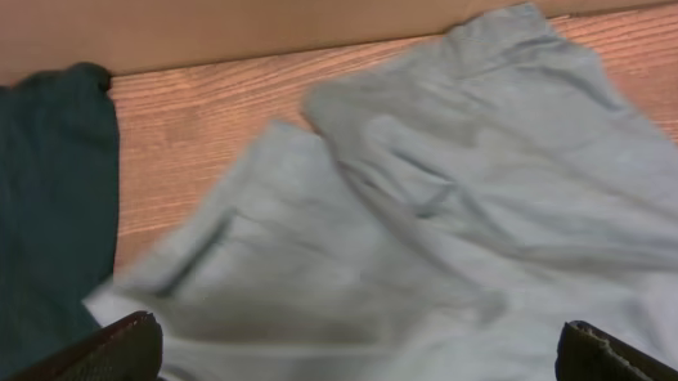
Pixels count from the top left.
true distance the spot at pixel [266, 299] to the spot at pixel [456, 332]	0.180 meters
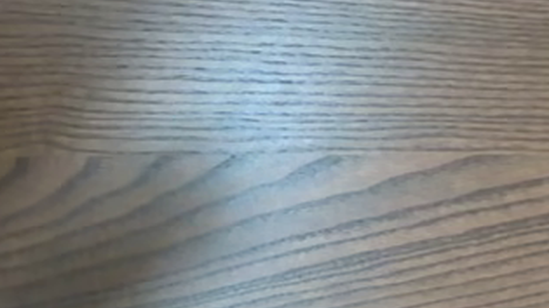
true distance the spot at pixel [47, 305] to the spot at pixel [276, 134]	0.134 meters
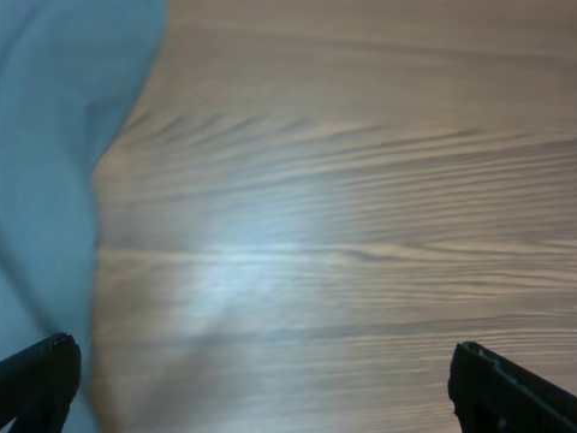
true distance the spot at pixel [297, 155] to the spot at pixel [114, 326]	0.212 meters
